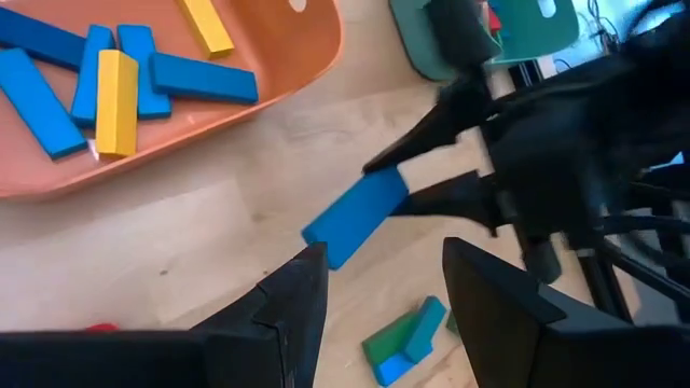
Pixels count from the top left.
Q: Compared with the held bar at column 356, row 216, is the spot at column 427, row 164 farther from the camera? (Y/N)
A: Y
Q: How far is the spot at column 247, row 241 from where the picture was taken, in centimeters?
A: Roughly 31.6 cm
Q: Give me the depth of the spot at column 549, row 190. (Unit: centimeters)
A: Roughly 15.6 cm
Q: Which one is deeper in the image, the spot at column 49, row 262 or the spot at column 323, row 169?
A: The spot at column 323, row 169
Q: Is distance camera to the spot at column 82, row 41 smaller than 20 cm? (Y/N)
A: N
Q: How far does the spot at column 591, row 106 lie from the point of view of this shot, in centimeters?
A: Roughly 17.3 cm
